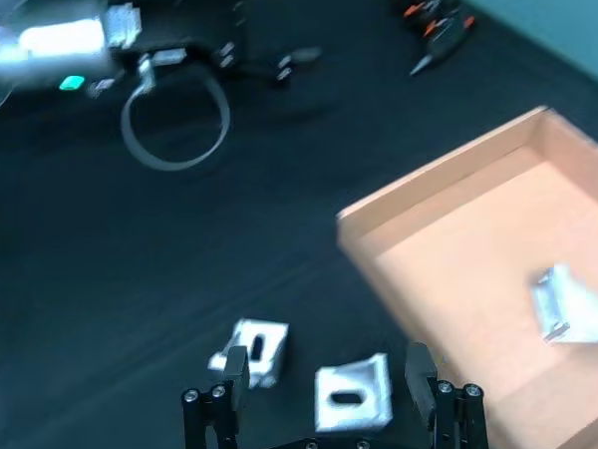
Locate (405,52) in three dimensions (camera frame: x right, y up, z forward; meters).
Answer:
(0.118, 0.191, 0.433)

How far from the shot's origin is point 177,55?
0.283 metres

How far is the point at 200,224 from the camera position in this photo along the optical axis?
32.8 cm

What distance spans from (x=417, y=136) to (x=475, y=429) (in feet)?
0.950

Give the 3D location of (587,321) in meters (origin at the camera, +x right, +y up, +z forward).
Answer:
(0.168, -0.057, 0.228)

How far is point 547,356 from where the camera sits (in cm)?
25.1

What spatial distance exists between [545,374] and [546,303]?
0.044m

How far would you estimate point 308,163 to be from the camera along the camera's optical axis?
35.6 cm

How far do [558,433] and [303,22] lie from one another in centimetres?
46.9

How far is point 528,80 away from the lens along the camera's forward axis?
1.296 ft

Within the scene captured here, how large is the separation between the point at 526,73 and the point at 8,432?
53.4cm

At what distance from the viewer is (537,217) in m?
0.308

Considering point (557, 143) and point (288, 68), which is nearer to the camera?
point (288, 68)

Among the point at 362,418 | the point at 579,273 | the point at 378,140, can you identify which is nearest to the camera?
the point at 362,418

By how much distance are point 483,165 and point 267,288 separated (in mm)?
212

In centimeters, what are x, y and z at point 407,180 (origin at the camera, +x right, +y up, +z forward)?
(8.0, 3.3, 28.9)

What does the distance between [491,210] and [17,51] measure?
1.184 feet

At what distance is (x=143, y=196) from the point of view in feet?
1.146

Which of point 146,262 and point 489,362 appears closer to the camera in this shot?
point 489,362

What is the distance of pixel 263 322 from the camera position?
0.917ft

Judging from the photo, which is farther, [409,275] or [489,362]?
[409,275]

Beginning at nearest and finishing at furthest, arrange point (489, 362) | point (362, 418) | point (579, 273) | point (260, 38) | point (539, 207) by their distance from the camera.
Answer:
point (362, 418) < point (489, 362) < point (579, 273) < point (539, 207) < point (260, 38)

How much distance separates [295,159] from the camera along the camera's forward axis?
0.359m
